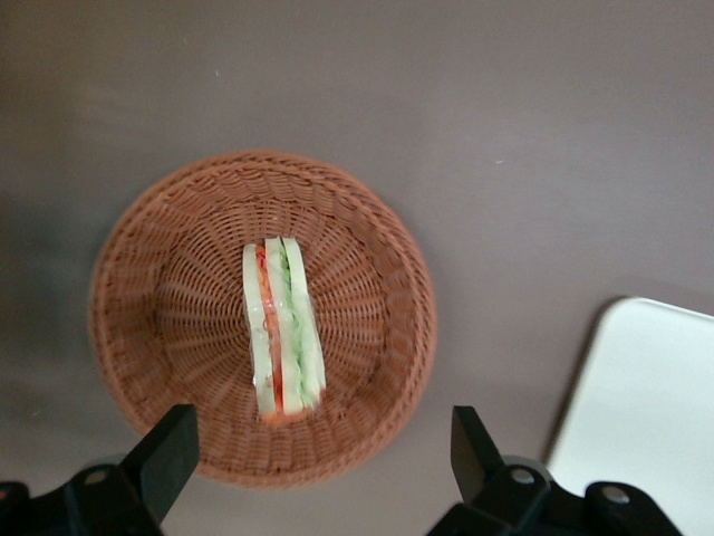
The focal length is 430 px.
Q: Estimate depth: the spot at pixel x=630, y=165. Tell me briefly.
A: Maybe 396 mm.
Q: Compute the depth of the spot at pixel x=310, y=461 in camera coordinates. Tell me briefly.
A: Somewhere near 389 mm.
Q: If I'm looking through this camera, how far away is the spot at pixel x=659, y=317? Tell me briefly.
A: 414 mm.
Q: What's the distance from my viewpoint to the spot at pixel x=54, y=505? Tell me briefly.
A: That's 101 mm.
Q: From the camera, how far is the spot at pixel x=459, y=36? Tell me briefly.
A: 378 mm from the camera.
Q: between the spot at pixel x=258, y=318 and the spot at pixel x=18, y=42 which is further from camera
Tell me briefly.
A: The spot at pixel x=18, y=42.
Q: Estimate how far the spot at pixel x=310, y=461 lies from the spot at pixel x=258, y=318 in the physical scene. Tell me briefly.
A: Approximately 153 mm.
